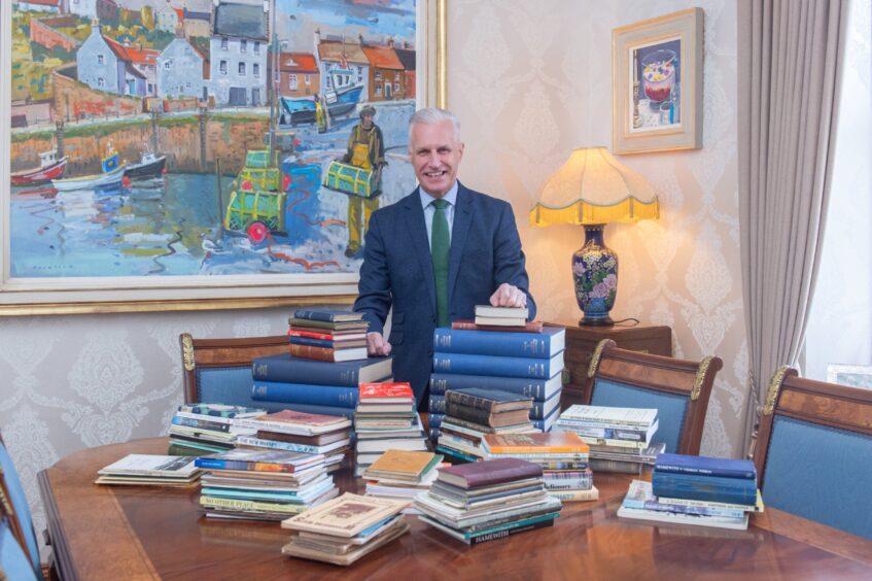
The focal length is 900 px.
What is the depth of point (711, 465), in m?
1.73
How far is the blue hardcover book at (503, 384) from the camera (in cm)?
215.4
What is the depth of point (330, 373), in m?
2.21
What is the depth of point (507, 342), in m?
2.15
